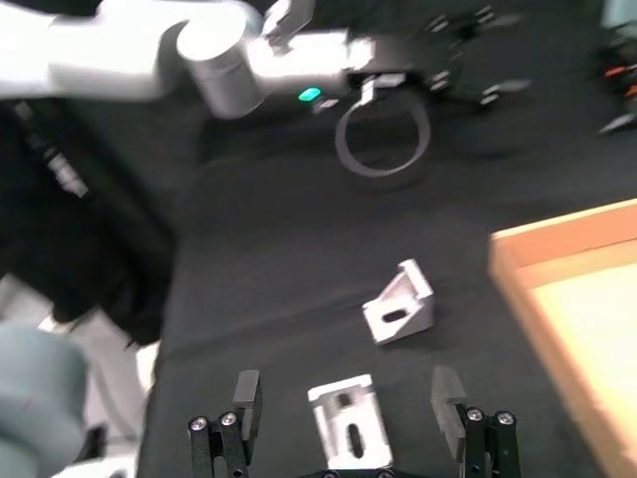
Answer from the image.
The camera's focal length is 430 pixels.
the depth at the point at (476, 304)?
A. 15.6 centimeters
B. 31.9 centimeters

B

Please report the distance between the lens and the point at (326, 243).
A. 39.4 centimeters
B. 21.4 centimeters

A

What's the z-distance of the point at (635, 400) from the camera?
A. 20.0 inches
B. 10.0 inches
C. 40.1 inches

B

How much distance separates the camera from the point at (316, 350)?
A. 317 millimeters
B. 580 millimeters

A

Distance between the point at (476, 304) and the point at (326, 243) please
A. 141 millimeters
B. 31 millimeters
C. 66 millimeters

A

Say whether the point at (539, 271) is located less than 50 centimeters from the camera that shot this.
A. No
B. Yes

B

